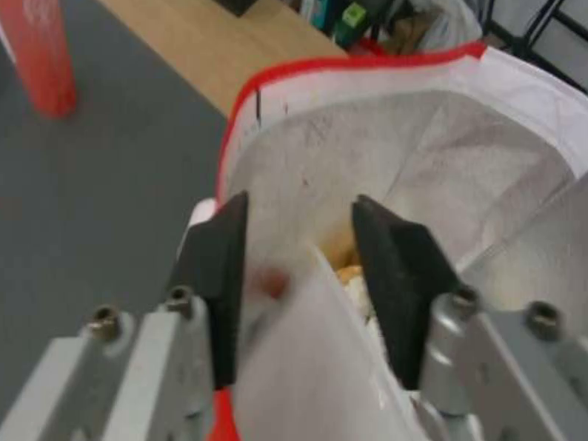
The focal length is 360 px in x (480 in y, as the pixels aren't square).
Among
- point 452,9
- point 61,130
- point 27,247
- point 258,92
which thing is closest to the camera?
point 258,92

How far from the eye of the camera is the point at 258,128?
0.192 meters

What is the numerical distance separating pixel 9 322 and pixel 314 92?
0.371 m

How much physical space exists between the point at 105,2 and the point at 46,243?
0.356 m

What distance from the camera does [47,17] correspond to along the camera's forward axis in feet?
1.269

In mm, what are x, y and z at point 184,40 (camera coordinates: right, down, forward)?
(-187, -229, 600)

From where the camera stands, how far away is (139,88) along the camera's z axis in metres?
0.531

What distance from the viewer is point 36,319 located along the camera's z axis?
0.364 metres

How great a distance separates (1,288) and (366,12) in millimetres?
1040

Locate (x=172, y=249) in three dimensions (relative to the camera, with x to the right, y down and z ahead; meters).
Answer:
(-0.151, 0.027, 0.439)

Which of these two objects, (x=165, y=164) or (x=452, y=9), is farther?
(x=452, y=9)

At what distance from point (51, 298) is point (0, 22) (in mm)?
231

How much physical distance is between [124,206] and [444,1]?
5.424 feet

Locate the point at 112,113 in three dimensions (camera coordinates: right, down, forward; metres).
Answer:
(-0.260, -0.115, 0.499)

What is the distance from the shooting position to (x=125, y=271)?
411 mm

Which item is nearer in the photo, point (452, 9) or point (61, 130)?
point (61, 130)

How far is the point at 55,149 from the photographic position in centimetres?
45.2

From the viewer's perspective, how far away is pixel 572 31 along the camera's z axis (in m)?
2.302

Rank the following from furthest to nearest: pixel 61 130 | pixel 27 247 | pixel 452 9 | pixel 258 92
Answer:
pixel 452 9
pixel 61 130
pixel 27 247
pixel 258 92

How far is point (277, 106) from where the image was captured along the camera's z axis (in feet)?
0.643

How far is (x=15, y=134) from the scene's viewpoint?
447mm

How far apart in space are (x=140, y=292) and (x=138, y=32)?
354mm

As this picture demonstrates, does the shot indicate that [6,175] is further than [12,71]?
No
